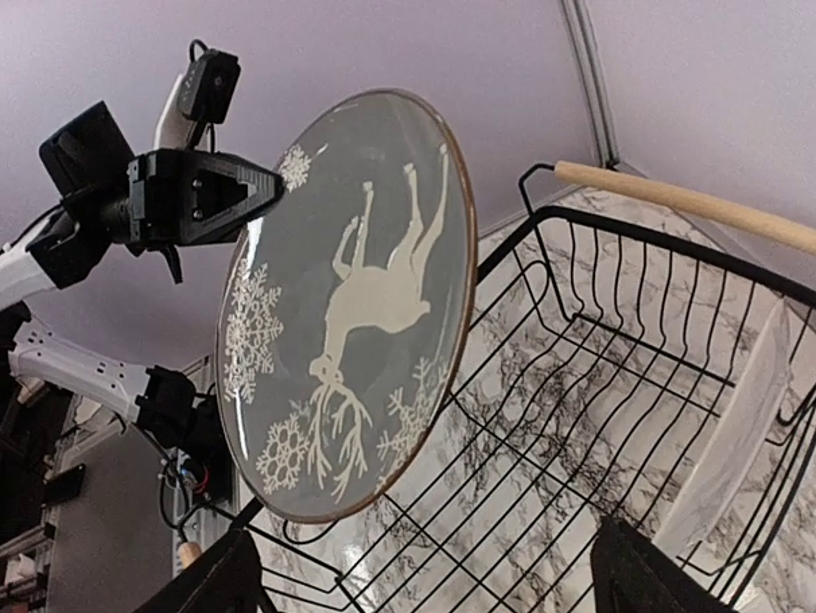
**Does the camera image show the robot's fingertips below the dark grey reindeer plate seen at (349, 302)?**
Yes.

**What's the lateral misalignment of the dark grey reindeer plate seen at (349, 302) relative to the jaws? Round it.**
Just about 0.03 m to the left.

